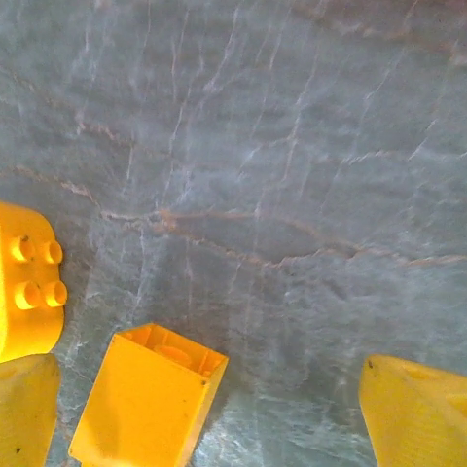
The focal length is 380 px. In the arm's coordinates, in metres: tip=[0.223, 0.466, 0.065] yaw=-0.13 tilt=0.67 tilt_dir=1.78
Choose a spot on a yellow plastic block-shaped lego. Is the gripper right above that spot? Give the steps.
Yellow plastic block-shaped lego: at (150, 399)
Going straight down, the gripper lands at: (241, 349)
Error right in the image: about -0.021 m
Error up in the image: about -0.011 m
Image right, in the arm's axes = (cos(yaw), sin(yaw)) = (cos(-0.13), sin(-0.13)) = (0.992, -0.130)
Image up, in the arm's axes = (-sin(yaw), cos(yaw)) = (0.130, 0.992)
Move = error right * image right + error up * image up = -0.021 * (0.992, -0.130) + (-0.011) * (0.130, 0.992) = (-0.022, -0.008) m
New position = tip + move = (0.223, 0.466) + (-0.022, -0.008) = (0.201, 0.458) m
Distance to move = sqrt((-0.022)^2 + (-0.008)^2) = 0.023 m
Lined up (within 0.02 m)? 0.023 >= 0.02, so no
